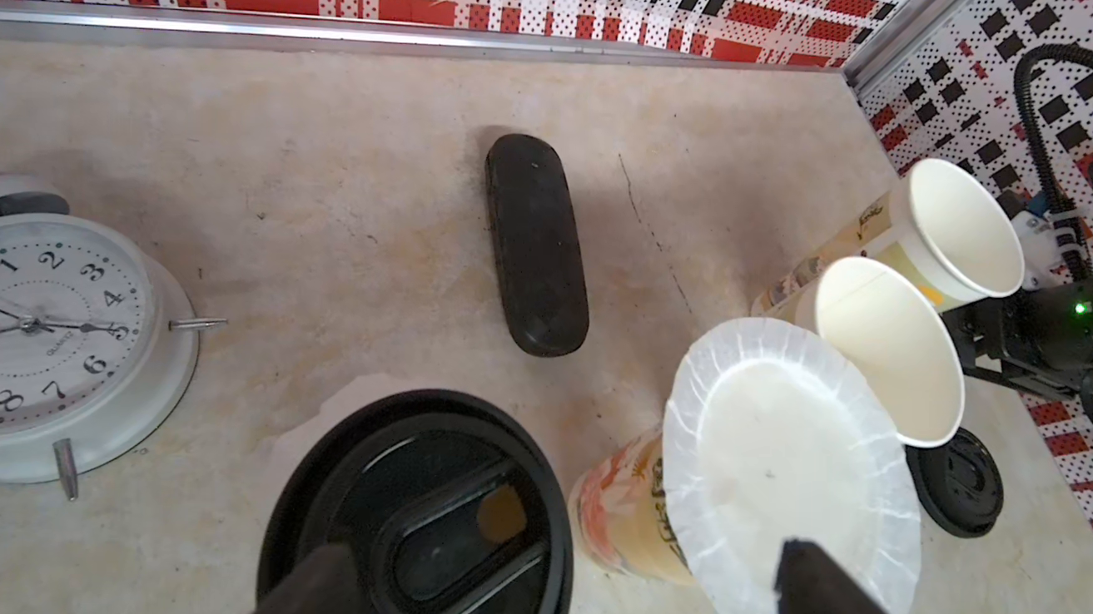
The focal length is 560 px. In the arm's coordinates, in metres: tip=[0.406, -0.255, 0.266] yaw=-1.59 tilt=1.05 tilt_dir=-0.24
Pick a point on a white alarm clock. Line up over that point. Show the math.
White alarm clock: at (20, 349)
Where the gripper would land: (473, 588)
Gap right in the picture ≈ -0.182 m
Gap up in the picture ≈ 0.090 m
Picture right, in the arm's axes = (cos(yaw), sin(yaw)) = (cos(-1.59), sin(-1.59)) = (-0.019, -1.000)
Picture up, in the arm's axes = (-sin(yaw), cos(yaw)) = (1.000, -0.019)
Move = gap right · picture right + gap up · picture up = -0.182 · (-0.019, -1.000) + 0.090 · (1.000, -0.019) = (0.093, 0.180) m
New position = tip + move = (0.406, -0.255) + (0.093, 0.180) = (0.499, -0.075) m
Distance to move = √(0.093² + 0.180²) = 0.203 m
Lined up already (within 0.02 m)? 0.203 ≥ 0.02, so no
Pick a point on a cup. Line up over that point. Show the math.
Cup: at (864, 304)
Where the gripper would land: (473, 588)
Gap right in the picture ≈ 0.217 m
Gap up in the picture ≈ 0.132 m
Picture right, in the arm's axes = (cos(yaw), sin(yaw)) = (cos(-1.59), sin(-1.59)) = (-0.019, -1.000)
Picture up, in the arm's axes = (-sin(yaw), cos(yaw)) = (1.000, -0.019)
Move = gap right · picture right + gap up · picture up = 0.217 · (-0.019, -1.000) + 0.132 · (1.000, -0.019) = (0.128, -0.220) m
New position = tip + move = (0.406, -0.255) + (0.128, -0.220) = (0.534, -0.475) m
Distance to move = √(0.128² + (-0.220)²) = 0.255 m
Lined up already (within 0.02 m)? 0.255 ≥ 0.02, so no
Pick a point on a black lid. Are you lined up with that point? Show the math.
Black lid: at (425, 484)
Where the gripper would land: (473, 588)
Gap right in the picture ≈ -0.015 m
Gap up in the picture ≈ 0.023 m
Picture right, in the arm's axes = (cos(yaw), sin(yaw)) = (cos(-1.59), sin(-1.59)) = (-0.019, -1.000)
Picture up, in the arm's axes = (-sin(yaw), cos(yaw)) = (1.000, -0.019)
Move = gap right · picture right + gap up · picture up = -0.015 · (-0.019, -1.000) + 0.023 · (1.000, -0.019) = (0.023, 0.015) m
New position = tip + move = (0.406, -0.255) + (0.023, 0.015) = (0.429, -0.240) m
Distance to move = √(0.023² + 0.015²) = 0.027 m
Lined up (within 0.02 m)? 0.027 ≥ 0.02, so no
